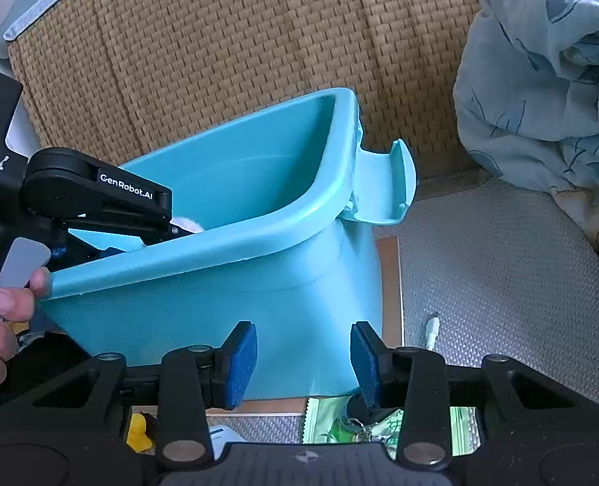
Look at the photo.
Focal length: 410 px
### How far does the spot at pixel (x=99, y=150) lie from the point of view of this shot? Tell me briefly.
The camera is separated from the spot at pixel (x=99, y=150) by 550 mm.

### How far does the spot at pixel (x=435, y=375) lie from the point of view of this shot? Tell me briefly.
The camera is separated from the spot at pixel (x=435, y=375) by 81 mm.

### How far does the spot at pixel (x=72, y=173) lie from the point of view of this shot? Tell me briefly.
The camera is separated from the spot at pixel (x=72, y=173) by 175 mm.

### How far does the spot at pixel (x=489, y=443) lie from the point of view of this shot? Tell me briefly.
The camera is separated from the spot at pixel (x=489, y=443) by 54 mm.

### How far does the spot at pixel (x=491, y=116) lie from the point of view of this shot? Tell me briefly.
The camera is separated from the spot at pixel (x=491, y=116) by 319 mm.

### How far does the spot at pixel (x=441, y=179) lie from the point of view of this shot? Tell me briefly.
The camera is separated from the spot at pixel (x=441, y=179) by 434 mm.

